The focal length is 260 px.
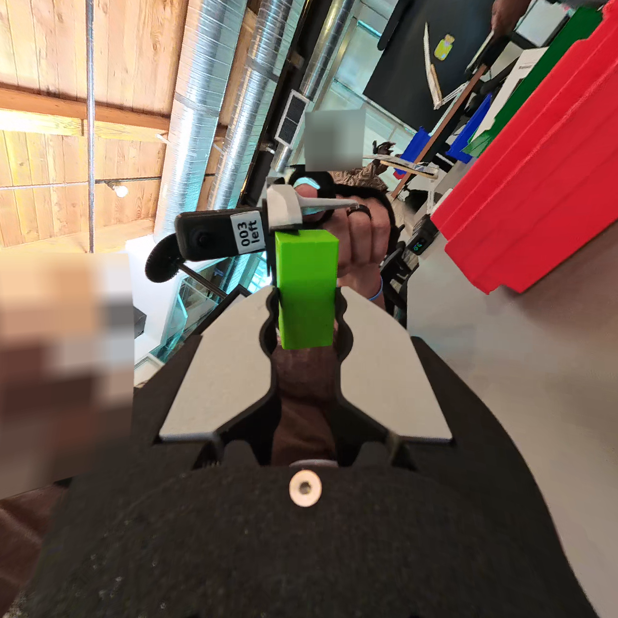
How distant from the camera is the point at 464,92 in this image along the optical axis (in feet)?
4.596

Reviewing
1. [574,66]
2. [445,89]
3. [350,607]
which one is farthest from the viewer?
[445,89]

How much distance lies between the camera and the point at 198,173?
298.4 centimetres

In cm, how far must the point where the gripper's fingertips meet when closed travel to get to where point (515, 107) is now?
89.2

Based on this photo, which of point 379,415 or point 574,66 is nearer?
point 379,415

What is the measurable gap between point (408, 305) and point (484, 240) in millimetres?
355

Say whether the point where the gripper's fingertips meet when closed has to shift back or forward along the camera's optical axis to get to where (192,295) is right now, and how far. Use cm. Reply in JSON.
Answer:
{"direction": "forward", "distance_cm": 406.3}

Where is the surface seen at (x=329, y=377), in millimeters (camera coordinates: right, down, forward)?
(42, 141, 531)

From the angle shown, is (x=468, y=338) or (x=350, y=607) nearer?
(x=350, y=607)

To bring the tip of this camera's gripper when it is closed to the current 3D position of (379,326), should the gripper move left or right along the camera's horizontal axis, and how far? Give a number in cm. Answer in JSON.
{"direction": "right", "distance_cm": 2.7}

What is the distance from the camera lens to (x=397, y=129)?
425.0cm

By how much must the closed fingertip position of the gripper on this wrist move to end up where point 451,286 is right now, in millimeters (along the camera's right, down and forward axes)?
(255, -30, 319)

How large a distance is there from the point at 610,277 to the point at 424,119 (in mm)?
3774

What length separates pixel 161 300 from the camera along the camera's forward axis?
3.453m

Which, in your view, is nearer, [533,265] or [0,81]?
[533,265]

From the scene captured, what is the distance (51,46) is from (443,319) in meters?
3.074

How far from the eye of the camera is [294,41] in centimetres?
348.2

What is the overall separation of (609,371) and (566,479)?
0.075 m

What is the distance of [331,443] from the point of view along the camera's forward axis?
454mm

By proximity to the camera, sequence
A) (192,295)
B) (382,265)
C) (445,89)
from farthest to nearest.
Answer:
(192,295) > (445,89) > (382,265)

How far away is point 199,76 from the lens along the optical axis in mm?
2300

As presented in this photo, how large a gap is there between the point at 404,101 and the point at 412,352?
4003 mm

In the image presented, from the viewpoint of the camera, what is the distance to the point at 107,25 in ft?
6.527

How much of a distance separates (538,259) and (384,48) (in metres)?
3.857

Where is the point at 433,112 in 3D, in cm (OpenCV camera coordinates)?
(143.3, -226.7, 298.7)

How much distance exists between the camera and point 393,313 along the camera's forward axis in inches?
53.88

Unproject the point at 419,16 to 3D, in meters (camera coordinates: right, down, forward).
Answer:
(1.135, -3.011, 2.670)
